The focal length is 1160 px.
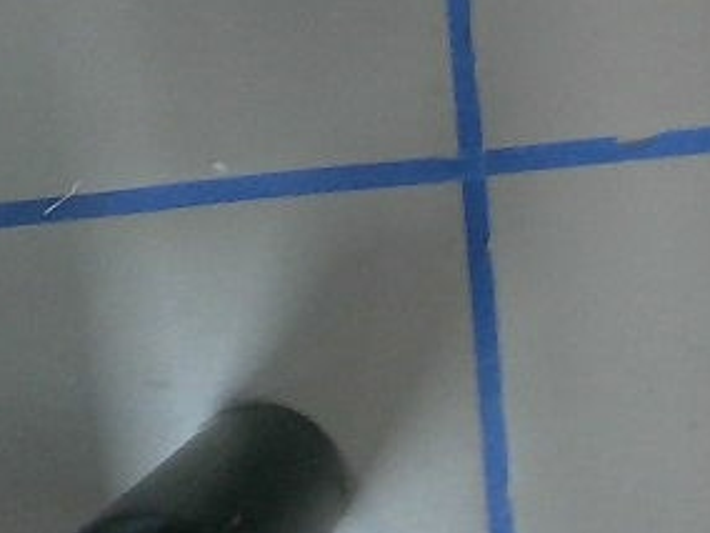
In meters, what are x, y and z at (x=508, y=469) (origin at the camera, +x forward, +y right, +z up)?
(0.450, 0.059, -0.078)

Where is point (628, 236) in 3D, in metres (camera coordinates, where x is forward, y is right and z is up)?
(0.433, 0.103, 0.011)

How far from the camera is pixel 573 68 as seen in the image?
42.8 centimetres

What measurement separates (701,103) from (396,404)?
0.163m

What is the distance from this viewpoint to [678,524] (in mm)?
444

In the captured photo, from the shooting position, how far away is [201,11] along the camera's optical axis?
44.3 centimetres

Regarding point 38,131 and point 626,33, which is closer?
point 626,33

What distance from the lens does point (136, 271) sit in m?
0.460

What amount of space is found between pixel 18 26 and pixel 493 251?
8.09 inches

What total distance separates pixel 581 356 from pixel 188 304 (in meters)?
0.154

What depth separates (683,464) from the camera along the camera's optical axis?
0.441 meters

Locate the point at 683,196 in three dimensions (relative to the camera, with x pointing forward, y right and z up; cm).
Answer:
(42.8, 12.3, 2.6)

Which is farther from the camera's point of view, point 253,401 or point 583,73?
point 253,401

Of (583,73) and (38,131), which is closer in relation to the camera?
(583,73)

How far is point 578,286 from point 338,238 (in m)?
0.094

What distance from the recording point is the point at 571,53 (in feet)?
1.401

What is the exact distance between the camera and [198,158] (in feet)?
1.480

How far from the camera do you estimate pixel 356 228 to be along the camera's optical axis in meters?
0.446

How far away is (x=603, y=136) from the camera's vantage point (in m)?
0.429

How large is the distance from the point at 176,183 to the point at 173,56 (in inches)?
1.95
